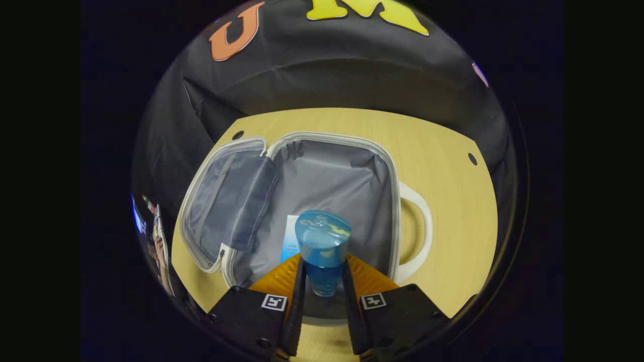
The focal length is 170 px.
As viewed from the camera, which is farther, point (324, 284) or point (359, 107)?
point (359, 107)

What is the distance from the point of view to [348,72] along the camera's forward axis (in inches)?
15.78

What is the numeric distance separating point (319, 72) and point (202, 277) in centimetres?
75.5

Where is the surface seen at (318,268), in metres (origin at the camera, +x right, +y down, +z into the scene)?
(-0.001, 0.060, 0.110)

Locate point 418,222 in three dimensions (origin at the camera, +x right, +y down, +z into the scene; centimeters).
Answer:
(18.3, 5.6, 26.1)

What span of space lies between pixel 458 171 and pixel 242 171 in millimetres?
482

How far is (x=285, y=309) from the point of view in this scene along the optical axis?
0.199 ft

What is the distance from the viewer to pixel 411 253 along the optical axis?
0.774 feet

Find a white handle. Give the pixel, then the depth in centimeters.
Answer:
(419, 236), 24.8 centimeters

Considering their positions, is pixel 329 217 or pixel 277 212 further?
pixel 277 212

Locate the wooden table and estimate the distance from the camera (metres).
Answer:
(453,165), 0.304 metres

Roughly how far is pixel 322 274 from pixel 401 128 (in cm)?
45.9

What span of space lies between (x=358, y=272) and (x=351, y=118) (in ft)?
1.574

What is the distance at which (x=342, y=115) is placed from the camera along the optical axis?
0.466 m

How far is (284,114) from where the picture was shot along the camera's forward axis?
0.533 m

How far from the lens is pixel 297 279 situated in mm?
96

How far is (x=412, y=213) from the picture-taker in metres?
0.272

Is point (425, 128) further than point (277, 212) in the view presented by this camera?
Yes

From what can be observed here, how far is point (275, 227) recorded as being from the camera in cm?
29.0
